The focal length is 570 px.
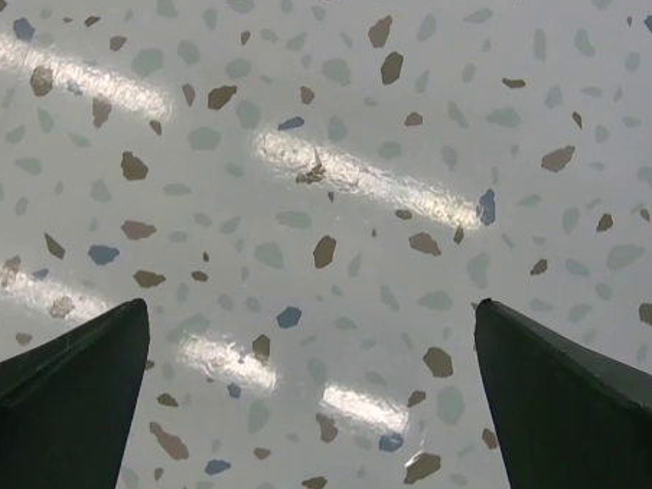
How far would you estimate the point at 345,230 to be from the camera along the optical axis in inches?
13.71

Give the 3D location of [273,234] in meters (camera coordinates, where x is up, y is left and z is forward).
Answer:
(0.006, 0.032, 0.348)

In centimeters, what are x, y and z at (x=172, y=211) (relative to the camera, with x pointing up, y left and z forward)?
(2.0, 9.4, 34.6)

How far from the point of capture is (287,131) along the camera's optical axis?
34.6 cm

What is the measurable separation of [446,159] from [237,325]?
0.536 feet

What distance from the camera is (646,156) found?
1.150ft

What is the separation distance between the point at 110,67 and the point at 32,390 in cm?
30.0

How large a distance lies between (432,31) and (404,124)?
60 mm

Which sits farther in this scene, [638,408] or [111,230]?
[111,230]

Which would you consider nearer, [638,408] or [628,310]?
[638,408]

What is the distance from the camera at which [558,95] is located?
1.144 ft

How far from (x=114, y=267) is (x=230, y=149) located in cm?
10.2

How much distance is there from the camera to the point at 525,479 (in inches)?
4.60

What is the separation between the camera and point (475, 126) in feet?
1.14

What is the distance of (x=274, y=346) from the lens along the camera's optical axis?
349 mm

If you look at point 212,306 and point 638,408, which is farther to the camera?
point 212,306

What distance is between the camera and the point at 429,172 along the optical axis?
0.35m

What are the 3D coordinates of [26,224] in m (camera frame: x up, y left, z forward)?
(0.012, 0.185, 0.344)

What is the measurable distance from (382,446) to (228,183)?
18.8cm

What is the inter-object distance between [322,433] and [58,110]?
25.7 cm

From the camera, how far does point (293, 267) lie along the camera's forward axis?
1.142 ft
